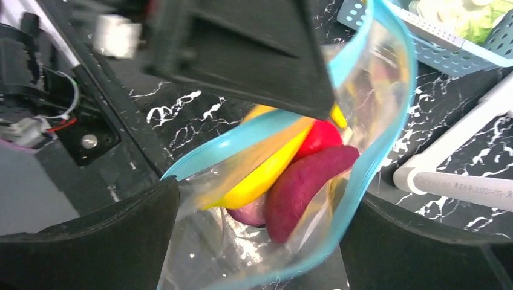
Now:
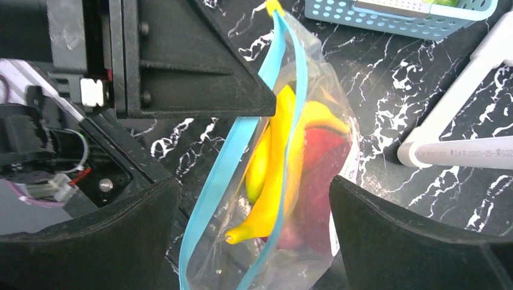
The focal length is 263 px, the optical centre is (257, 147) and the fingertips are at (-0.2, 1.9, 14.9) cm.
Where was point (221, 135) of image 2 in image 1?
[226, 117]
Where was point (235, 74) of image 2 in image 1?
[302, 59]
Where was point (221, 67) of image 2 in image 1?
[288, 46]
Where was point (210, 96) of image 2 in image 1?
[262, 76]
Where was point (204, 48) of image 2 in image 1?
[277, 14]
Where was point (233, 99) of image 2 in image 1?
[287, 88]
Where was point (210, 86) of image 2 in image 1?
[266, 64]
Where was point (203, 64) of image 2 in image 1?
[268, 34]
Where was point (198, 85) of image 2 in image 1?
[252, 59]
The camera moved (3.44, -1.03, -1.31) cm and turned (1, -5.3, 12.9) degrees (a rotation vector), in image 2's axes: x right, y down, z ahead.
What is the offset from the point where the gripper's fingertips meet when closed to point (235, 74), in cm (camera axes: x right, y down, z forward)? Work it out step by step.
Match in image 1: (302, 59)
Lens distortion: small
Corrected for the turn = (302, 59) rotated by (-1, 5.3, -12.9) degrees = (306, 52)
Disparity in x = 306 - 235 = 71 px
Pixels from centre = 306 - 257 = 49 px
Depth = (focal length * move right - pixels from centre * move ahead) / disparity = (263 * 3.44 - 49 * (-1.31)) / 71 = (904.72 - (-64.19)) / 71 = 968.91 / 71 = 13.6 cm
Right of the camera = (x - centre x) * depth / focal length = (235 - 257) * 13.6 / 263 = -1.1 cm
Down from the camera = (y - centre y) * depth / focal length = (74 - 147) * 13.6 / 263 = -3.8 cm
Offset = (right, down, depth) - fingertips = (-1.1, -3.8, 13.6) - (-0.2, 1.9, 14.9) = (-0.9, -5.7, -1.3) cm
Between the fingers? no
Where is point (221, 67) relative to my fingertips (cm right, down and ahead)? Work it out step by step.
Match in image 1: (288, 46)
Lens distortion: small
Corrected for the turn = (288, 46) rotated by (-1, 5.3, -12.9) degrees = (289, 43)
Disparity in x = 289 - 221 = 68 px
Pixels from centre = 289 - 257 = 32 px
Depth = (focal length * move right - pixels from centre * move ahead) / disparity = (263 * 3.44 - 32 * (-1.31)) / 68 = (904.72 - (-41.92)) / 68 = 946.64 / 68 = 13.9 cm
Right of the camera = (x - centre x) * depth / focal length = (221 - 257) * 13.9 / 263 = -1.9 cm
Down from the camera = (y - centre y) * depth / focal length = (67 - 147) * 13.9 / 263 = -4.2 cm
Offset = (right, down, depth) - fingertips = (-1.9, -4.2, 13.9) - (-0.2, 1.9, 14.9) = (-1.7, -6.1, -1.0) cm
Between the fingers? no
